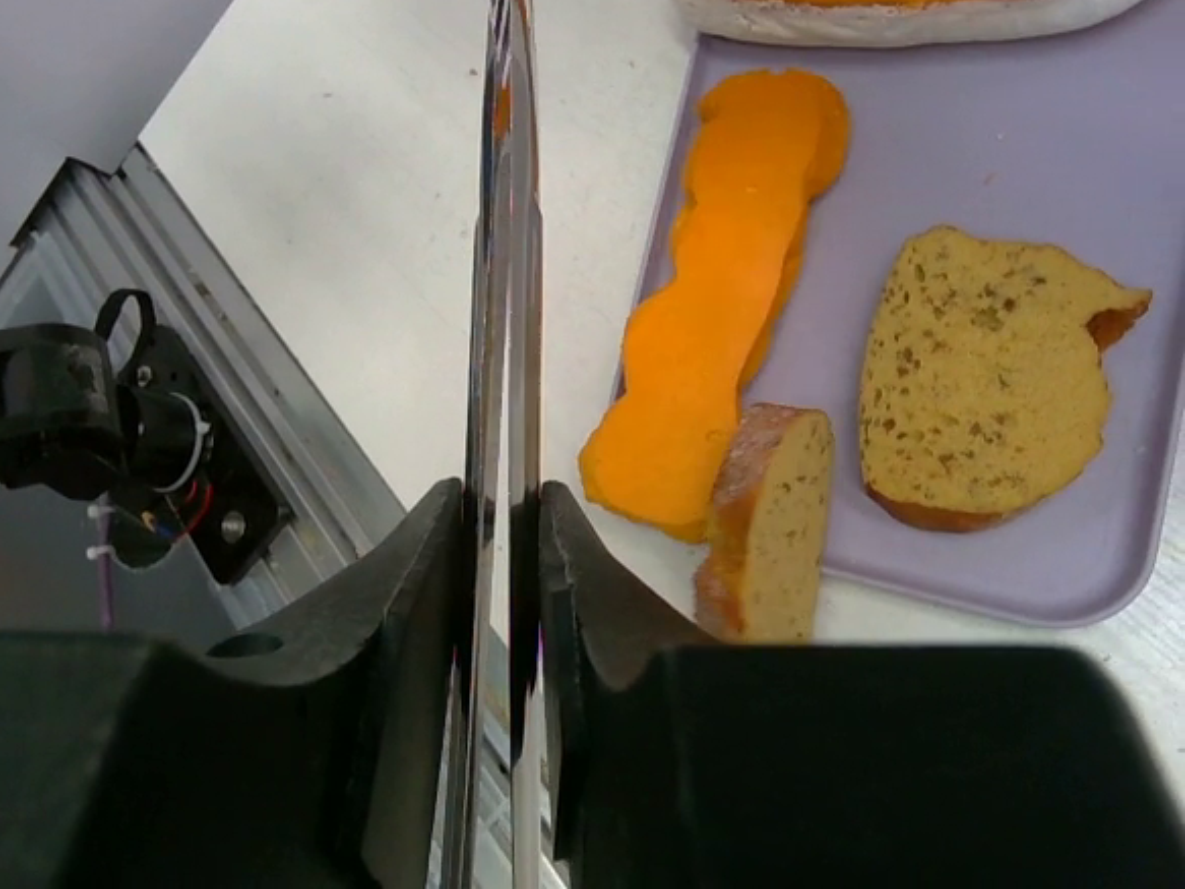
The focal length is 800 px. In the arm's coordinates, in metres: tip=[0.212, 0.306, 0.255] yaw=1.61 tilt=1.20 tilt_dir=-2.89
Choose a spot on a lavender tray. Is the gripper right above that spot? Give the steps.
Lavender tray: pixel (1023, 137)
Where the gripper would land: (728, 561)
Error right in the image ≈ 0.118 m
Error up in the image ≈ 0.178 m
Image right, in the arm's axes = (cos(yaw), sin(yaw)) = (cos(1.61), sin(1.61)) = (-0.039, 0.999)
Image up, in the arm's axes = (-sin(yaw), cos(yaw)) = (-0.999, -0.039)
Move = error right * image right + error up * image up = 0.118 * (-0.039, 0.999) + 0.178 * (-0.999, -0.039) = (-0.182, 0.111) m
Goal = tip + move = (0.212, 0.306) + (-0.182, 0.111) = (0.030, 0.417) m
Length of the move = sqrt((-0.182)^2 + 0.111^2) = 0.213 m
Lined up (within 0.02 m)? 0.213 >= 0.02, so no
